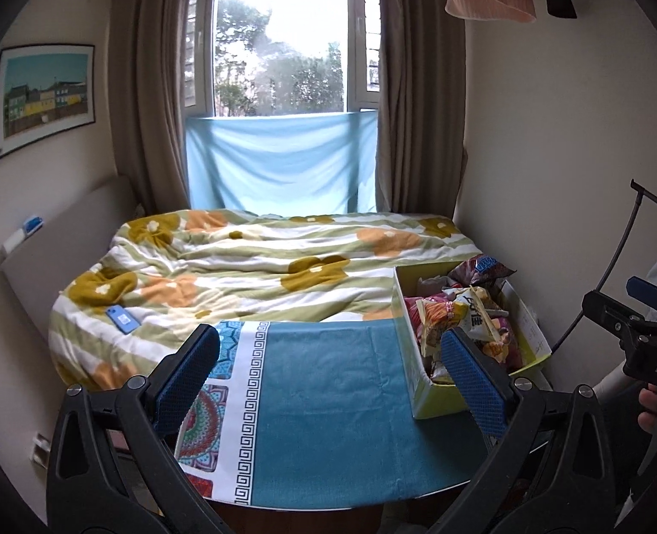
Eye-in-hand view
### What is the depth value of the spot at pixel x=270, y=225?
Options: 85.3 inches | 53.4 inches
53.4 inches

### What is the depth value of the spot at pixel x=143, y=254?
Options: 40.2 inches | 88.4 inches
40.2 inches

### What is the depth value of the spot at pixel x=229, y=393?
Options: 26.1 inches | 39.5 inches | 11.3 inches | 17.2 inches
17.2 inches

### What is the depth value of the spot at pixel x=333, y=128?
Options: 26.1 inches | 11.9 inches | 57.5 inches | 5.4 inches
57.5 inches

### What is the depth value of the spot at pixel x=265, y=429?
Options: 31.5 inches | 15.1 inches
15.1 inches

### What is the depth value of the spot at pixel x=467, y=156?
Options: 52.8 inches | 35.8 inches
52.8 inches

